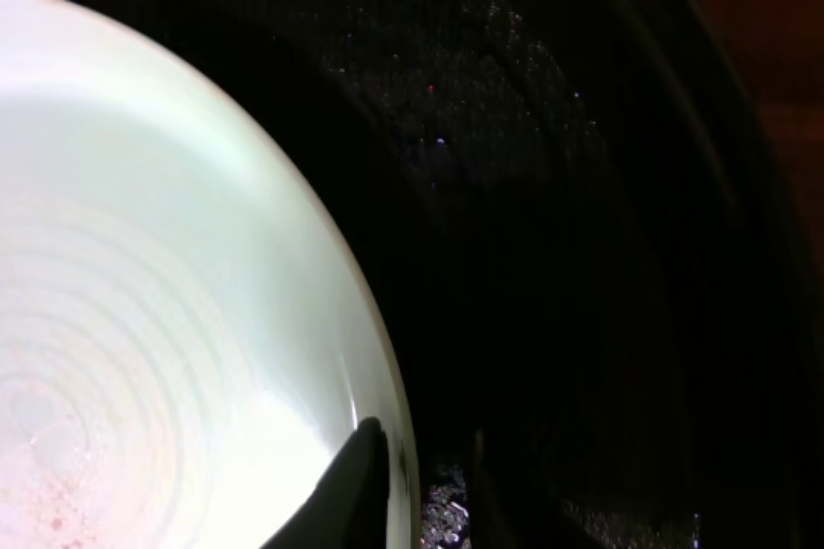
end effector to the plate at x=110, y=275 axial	28 millimetres
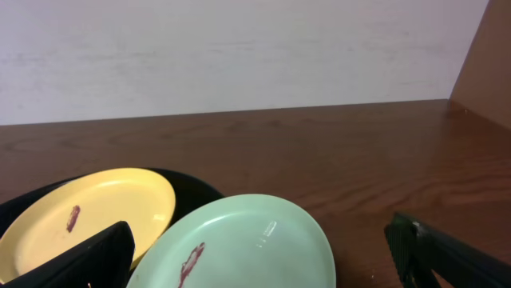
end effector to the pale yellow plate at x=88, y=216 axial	182 millimetres
